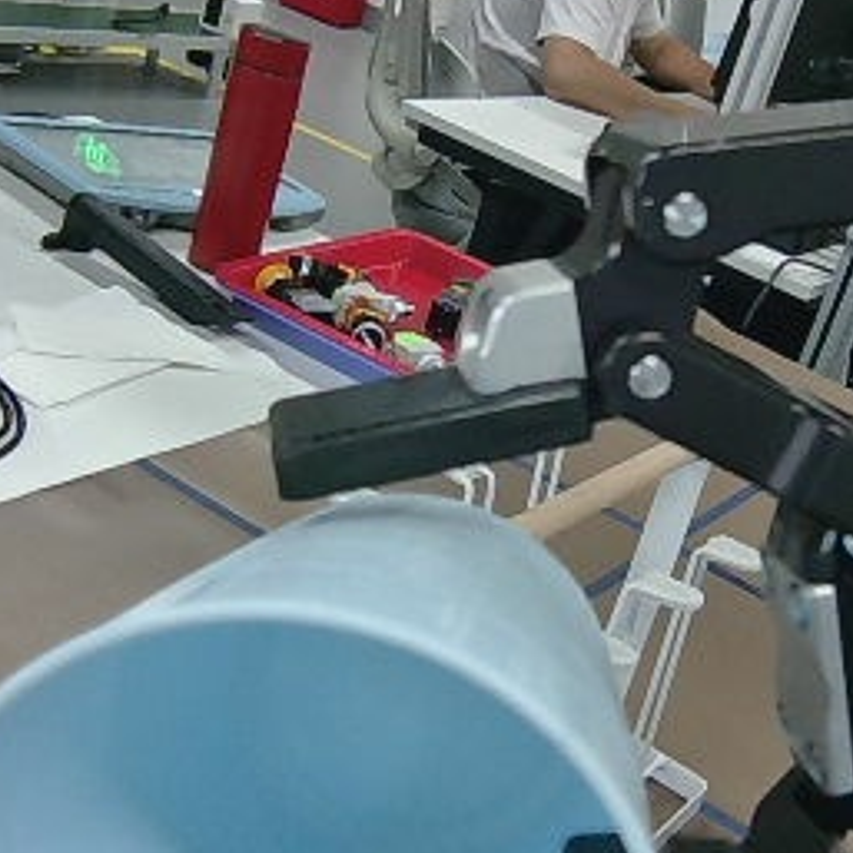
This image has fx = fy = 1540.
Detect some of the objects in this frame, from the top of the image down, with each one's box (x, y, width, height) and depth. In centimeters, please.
- red cylinder: [189, 27, 120, 242]; 133.1 cm
- red tray: [212, 229, 279, 143]; 153.1 cm

